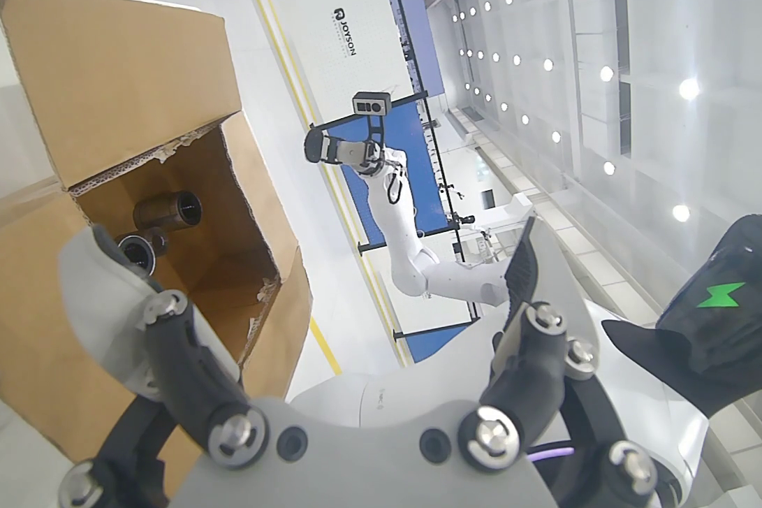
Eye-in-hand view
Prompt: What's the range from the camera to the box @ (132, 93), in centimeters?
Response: That's 25.8 centimeters.

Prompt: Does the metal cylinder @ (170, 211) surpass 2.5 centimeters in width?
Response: Yes.

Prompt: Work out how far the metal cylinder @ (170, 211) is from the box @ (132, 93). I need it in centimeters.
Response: Straight line: 19.6 centimeters.

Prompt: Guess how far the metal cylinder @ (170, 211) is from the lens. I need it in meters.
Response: Its depth is about 0.418 meters.

